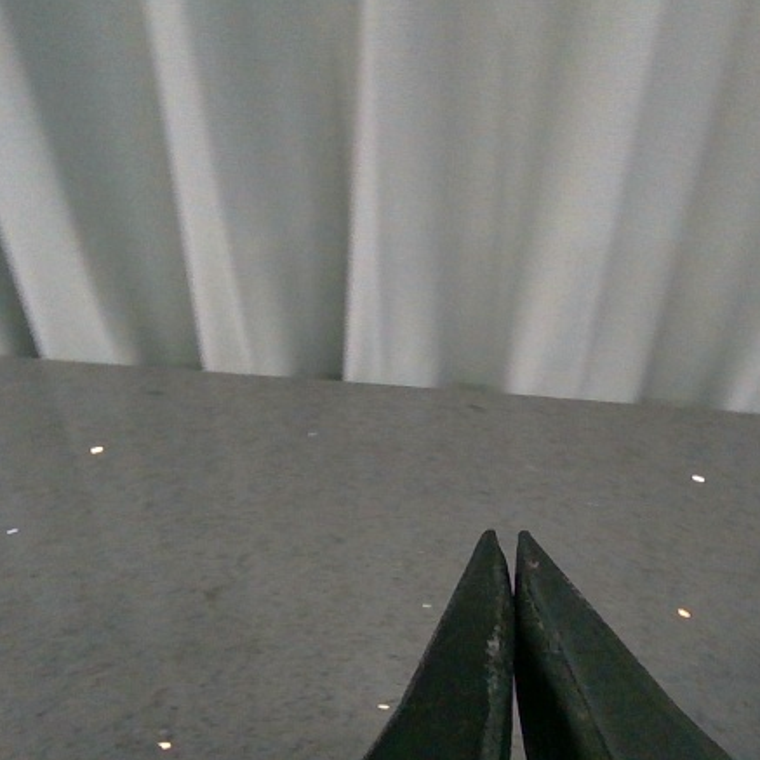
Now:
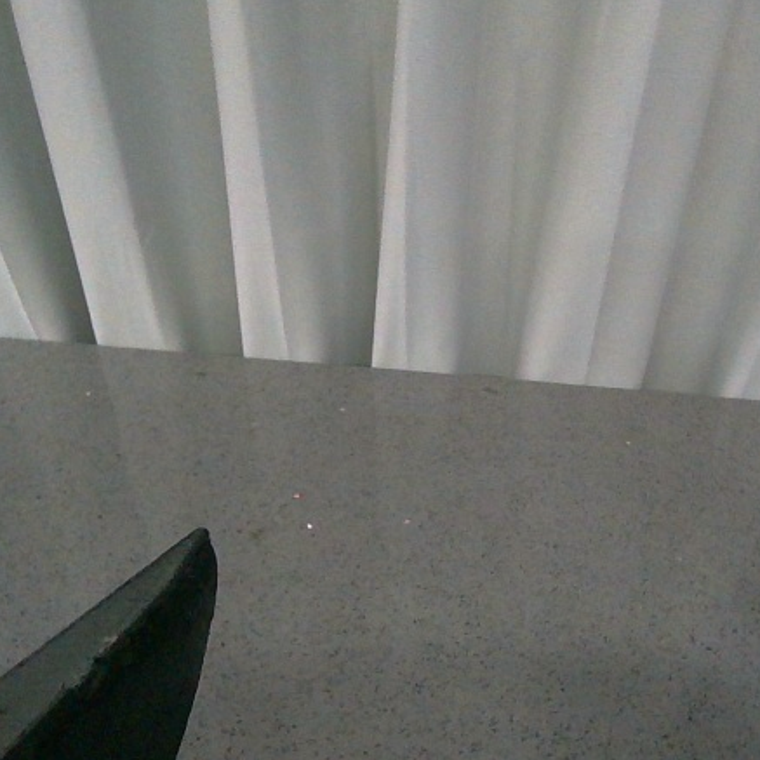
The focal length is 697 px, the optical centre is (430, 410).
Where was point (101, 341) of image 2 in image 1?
[45, 355]
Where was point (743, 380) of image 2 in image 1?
[750, 391]
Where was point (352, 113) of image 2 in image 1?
[313, 104]
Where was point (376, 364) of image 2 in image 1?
[349, 377]
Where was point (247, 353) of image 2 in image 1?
[207, 367]
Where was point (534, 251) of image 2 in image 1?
[521, 256]
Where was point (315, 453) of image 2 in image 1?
[280, 488]
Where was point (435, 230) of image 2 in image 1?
[410, 236]
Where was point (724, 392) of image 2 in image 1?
[729, 405]
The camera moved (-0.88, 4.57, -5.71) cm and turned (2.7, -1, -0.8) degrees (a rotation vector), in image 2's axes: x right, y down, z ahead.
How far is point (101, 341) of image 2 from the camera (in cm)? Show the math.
Match in image 1: (45, 355)
Lens distortion: small
Without the rotation = (45, 355) rotated by (-2.7, 1, 0.8) degrees = (62, 383)
Parallax in y = 383 − 341 = 42 px
Pixels from centre = 383 − 410 = -27 px
Depth = (focal length × move down − pixels from centre × move ahead) ÷ parallax = (697 × 4.57 − (-27) × (-5.71)) ÷ 42 = (3185.29 − 154.17) ÷ 42 = 3031.12 ÷ 42 = 72.2 cm
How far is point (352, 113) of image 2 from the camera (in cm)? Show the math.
Match in image 1: (313, 104)
Lens distortion: small
Without the rotation = (313, 104) rotated by (-2.7, 1, 0.8) degrees = (332, 142)
Parallax in y = 142 − 113 = 29 px
Pixels from centre = 142 − 410 = -268 px
Depth = (focal length × move down − pixels from centre × move ahead) ÷ parallax = (697 × 4.57 − (-268) × (-5.71)) ÷ 29 = (3185.29 − 1530.28) ÷ 29 = 1655.01 ÷ 29 = 57.1 cm
